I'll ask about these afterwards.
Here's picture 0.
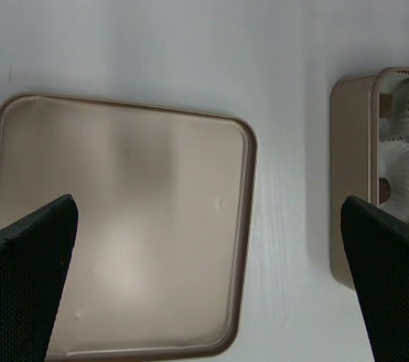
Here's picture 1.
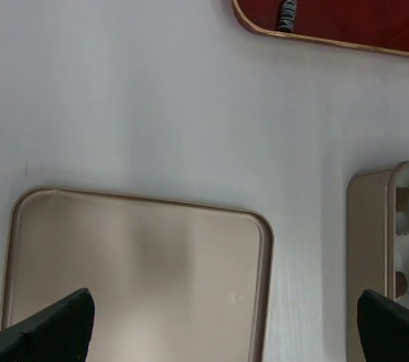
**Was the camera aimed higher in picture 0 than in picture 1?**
No

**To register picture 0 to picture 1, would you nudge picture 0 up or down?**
Down

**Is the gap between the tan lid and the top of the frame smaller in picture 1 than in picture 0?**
No

